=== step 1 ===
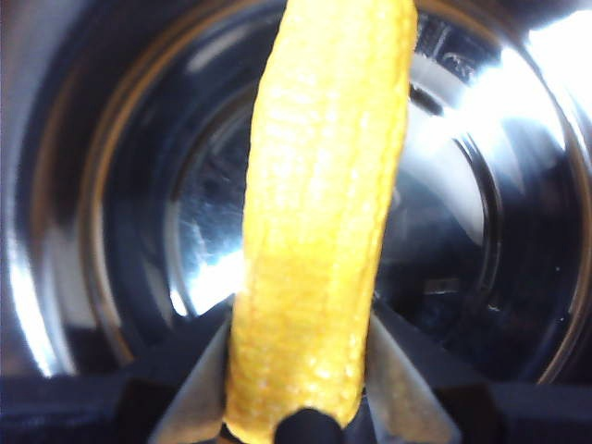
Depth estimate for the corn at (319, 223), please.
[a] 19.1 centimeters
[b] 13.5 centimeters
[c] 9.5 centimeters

c

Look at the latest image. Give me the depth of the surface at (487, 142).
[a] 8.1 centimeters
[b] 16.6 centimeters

b

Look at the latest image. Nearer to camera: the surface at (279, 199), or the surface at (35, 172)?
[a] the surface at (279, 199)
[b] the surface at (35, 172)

a

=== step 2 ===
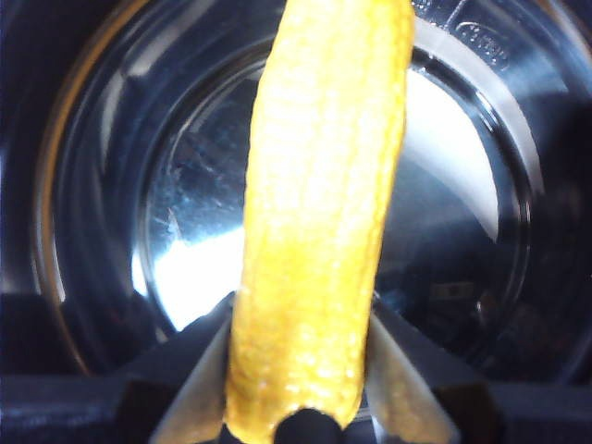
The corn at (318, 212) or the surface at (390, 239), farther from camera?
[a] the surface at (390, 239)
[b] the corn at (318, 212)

a

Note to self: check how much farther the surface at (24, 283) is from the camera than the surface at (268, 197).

2.3 centimeters

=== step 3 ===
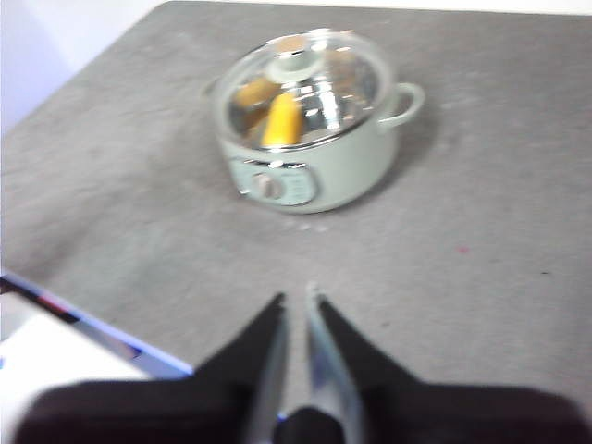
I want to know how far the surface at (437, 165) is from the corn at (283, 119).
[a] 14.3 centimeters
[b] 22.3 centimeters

b

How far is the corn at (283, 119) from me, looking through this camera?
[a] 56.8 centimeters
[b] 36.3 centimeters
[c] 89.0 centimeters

a

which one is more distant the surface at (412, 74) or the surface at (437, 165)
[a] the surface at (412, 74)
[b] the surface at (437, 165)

a

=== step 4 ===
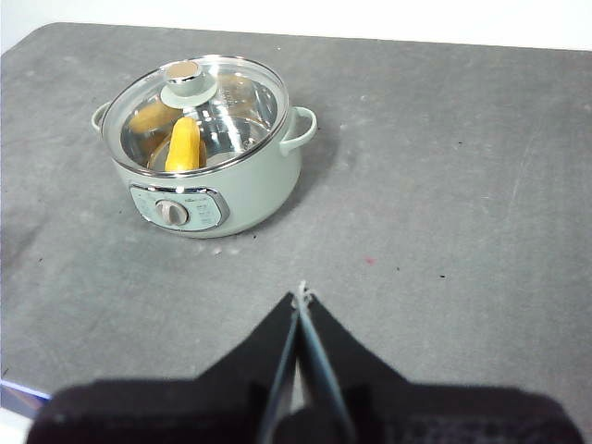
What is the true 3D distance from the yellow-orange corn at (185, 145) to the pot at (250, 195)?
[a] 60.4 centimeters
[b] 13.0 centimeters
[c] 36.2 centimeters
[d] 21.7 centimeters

b

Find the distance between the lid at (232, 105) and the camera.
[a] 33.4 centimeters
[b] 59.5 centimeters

b

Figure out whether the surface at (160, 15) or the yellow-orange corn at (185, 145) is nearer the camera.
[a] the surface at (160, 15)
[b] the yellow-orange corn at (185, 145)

b

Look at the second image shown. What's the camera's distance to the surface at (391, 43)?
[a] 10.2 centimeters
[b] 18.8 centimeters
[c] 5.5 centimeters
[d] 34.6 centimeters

a

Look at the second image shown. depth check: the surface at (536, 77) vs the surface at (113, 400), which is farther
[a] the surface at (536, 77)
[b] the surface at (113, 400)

a

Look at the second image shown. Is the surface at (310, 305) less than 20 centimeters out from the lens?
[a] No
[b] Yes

b

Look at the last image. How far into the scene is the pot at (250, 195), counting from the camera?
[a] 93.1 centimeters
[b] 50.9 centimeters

b

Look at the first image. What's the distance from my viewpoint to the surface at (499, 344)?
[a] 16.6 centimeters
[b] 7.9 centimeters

a

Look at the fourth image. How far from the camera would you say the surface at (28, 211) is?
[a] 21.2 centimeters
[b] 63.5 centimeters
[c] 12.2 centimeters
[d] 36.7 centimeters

b

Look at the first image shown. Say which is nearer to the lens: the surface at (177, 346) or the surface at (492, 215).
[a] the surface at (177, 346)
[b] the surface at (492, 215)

a

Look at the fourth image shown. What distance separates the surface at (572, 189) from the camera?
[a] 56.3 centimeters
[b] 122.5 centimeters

a

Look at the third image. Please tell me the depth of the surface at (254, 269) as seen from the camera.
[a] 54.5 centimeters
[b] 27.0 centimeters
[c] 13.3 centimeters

a

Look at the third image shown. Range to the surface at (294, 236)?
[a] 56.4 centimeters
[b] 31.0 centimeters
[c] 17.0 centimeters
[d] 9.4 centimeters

a

